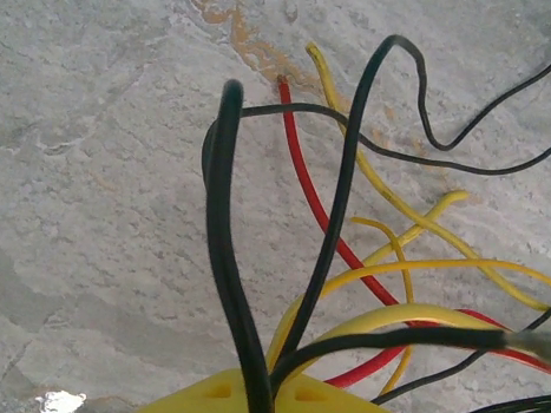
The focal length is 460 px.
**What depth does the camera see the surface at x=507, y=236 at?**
around 16.7 centimeters

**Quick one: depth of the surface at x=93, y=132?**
around 14.4 centimeters

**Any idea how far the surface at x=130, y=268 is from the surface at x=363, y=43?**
around 10.8 centimeters

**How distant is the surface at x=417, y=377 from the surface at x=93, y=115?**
around 13.9 centimeters

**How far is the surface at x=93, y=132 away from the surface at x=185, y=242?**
around 4.5 centimeters

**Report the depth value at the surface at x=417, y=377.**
around 16.1 centimeters

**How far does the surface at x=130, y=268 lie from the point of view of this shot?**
around 14.5 centimeters

